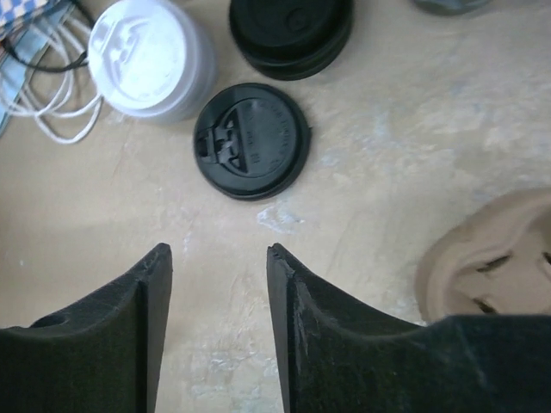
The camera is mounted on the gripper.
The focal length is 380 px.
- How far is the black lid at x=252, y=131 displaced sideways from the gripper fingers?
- Right 0.9 inches.
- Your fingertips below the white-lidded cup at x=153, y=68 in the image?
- Yes.
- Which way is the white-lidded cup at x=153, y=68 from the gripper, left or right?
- Left.
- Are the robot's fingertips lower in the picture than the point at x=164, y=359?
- No.
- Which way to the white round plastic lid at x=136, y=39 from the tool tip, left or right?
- Left.
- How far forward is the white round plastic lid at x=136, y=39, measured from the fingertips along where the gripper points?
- 7.5 inches.
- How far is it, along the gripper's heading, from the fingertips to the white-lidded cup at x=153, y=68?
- 6.8 inches.
